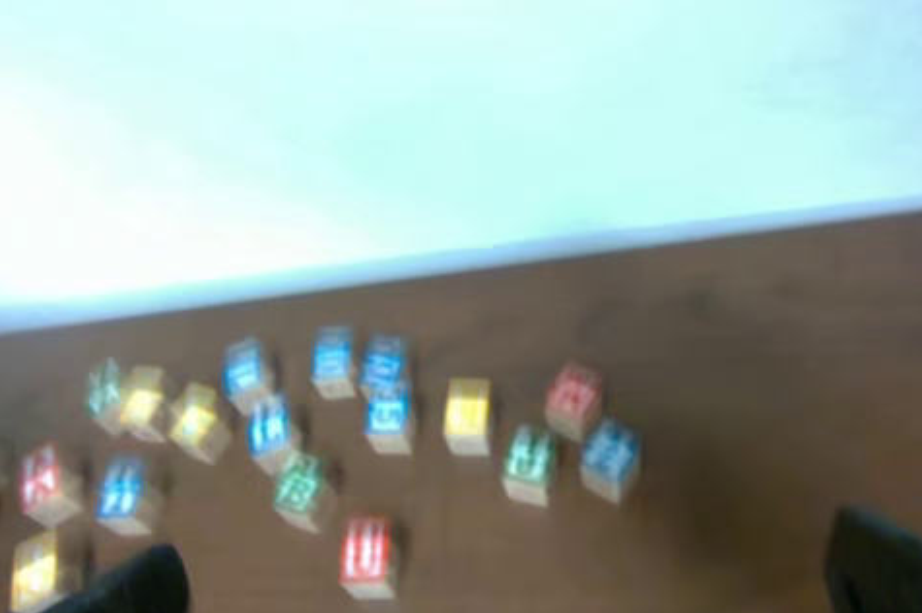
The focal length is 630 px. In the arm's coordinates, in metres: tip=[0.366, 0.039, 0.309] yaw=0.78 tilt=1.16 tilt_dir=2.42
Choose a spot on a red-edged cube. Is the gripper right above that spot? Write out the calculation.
Red-edged cube: pixel (369, 553)
Going straight down, the gripper lands: below the picture
Error right in the picture ~ -0.122 m
Error up in the picture ~ 0.129 m
Picture right, in the arm's axes = (cos(yaw), sin(yaw)) = (cos(0.78), sin(0.78)) = (0.711, 0.703)
Picture up, in the arm's axes = (-sin(yaw), cos(yaw)) = (-0.703, 0.711)
Move = error right * picture right + error up * picture up = -0.122 * (0.711, 0.703) + 0.129 * (-0.703, 0.711) = (-0.177, 0.006) m
New position = tip + move = (0.366, 0.039) + (-0.177, 0.006) = (0.189, 0.045) m
Distance to move = sqrt((-0.177)**2 + 0.006**2) = 0.177 m
Lined up (within 0.02 m)? 0.177 >= 0.02, so no
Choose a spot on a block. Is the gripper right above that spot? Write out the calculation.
Block: pixel (612, 449)
Going straight down, the gripper lands: below the picture
Error right in the picture ~ 0.039 m
Error up in the picture ~ 0.191 m
Picture right, in the arm's axes = (cos(yaw), sin(yaw)) = (cos(0.78), sin(0.78)) = (0.711, 0.703)
Picture up, in the arm's axes = (-sin(yaw), cos(yaw)) = (-0.703, 0.711)
Move = error right * picture right + error up * picture up = 0.039 * (0.711, 0.703) + 0.191 * (-0.703, 0.711) = (-0.107, 0.163) m
New position = tip + move = (0.366, 0.039) + (-0.107, 0.163) = (0.259, 0.202) m
Distance to move = sqrt((-0.107)**2 + 0.163**2) = 0.195 m
Lined up (within 0.02 m)? 0.195 >= 0.02, so no
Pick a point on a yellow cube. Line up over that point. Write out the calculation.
Yellow cube: pixel (468, 416)
Going straight down, the gripper lands: below the picture
Error right in the picture ~ -0.059 m
Error up in the picture ~ 0.227 m
Picture right, in the arm's axes = (cos(yaw), sin(yaw)) = (cos(0.78), sin(0.78)) = (0.711, 0.703)
Picture up, in the arm's axes = (-sin(yaw), cos(yaw)) = (-0.703, 0.711)
Move = error right * picture right + error up * picture up = -0.059 * (0.711, 0.703) + 0.227 * (-0.703, 0.711) = (-0.202, 0.120) m
New position = tip + move = (0.366, 0.039) + (-0.202, 0.120) = (0.164, 0.159) m
Distance to move = sqrt((-0.202)**2 + 0.120**2) = 0.235 m
Lined up before moving (within 0.02 m)? 0.235 >= 0.02, so no
